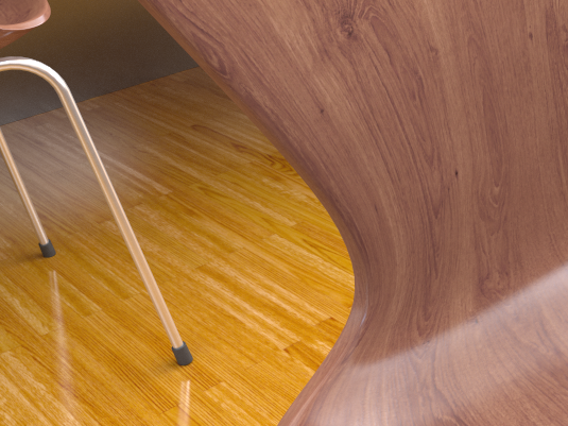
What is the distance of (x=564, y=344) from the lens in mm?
392

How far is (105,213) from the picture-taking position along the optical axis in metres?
1.44

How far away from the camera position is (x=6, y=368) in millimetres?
1097

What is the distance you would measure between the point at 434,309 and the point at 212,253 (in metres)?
0.92

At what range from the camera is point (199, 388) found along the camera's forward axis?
102 centimetres

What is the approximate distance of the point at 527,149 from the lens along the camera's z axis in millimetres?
402

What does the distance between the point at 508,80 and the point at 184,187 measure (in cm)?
113

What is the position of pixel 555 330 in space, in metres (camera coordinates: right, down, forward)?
(0.12, 0.05, 0.40)

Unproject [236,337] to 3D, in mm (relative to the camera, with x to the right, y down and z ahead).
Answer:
(-55, 144, 1098)

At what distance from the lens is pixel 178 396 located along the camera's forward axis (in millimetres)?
1009

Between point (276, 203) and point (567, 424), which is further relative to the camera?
point (276, 203)

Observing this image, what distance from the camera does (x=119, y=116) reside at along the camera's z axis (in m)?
1.82

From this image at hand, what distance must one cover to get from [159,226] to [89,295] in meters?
0.19

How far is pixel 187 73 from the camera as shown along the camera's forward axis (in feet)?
6.61

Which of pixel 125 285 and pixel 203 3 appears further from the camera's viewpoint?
pixel 125 285

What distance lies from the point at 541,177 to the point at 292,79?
0.48 feet

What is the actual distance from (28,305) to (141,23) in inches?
34.8

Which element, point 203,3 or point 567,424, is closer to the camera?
point 203,3

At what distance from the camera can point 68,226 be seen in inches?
55.5

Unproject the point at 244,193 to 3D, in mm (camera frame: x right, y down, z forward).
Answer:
(-59, -29, 1448)

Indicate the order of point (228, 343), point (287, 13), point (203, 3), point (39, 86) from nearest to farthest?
point (203, 3), point (287, 13), point (228, 343), point (39, 86)

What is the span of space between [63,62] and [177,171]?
1.53ft

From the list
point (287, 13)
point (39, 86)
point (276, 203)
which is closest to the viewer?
point (287, 13)
